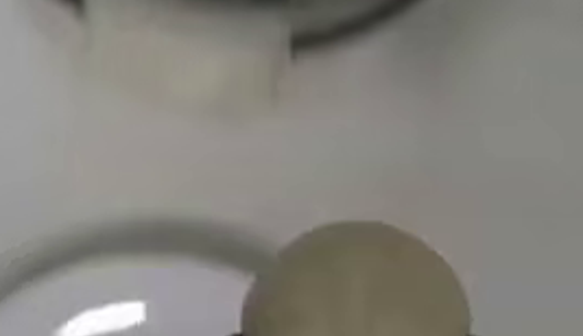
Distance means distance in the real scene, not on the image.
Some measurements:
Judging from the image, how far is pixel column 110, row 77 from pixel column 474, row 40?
Approx. 26.7cm
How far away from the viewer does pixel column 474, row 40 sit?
Approx. 54.4cm
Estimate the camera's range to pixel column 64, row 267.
Approx. 45.2cm
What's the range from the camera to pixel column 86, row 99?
Approx. 47.7cm
